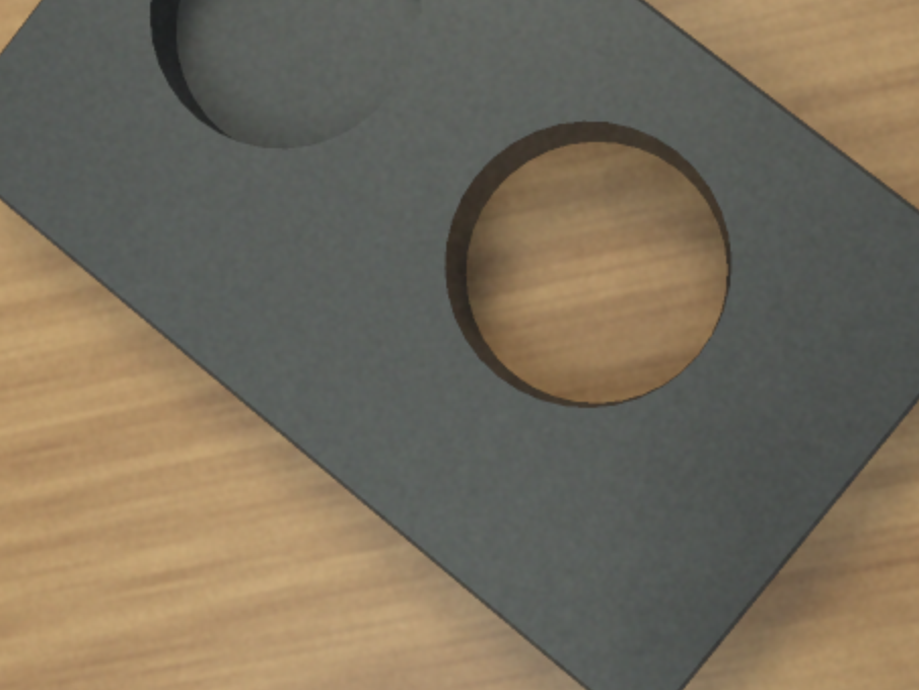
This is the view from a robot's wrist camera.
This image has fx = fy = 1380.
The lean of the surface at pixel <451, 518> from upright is 90 deg.
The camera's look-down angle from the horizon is 81 deg.
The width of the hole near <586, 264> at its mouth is 1.1 in.
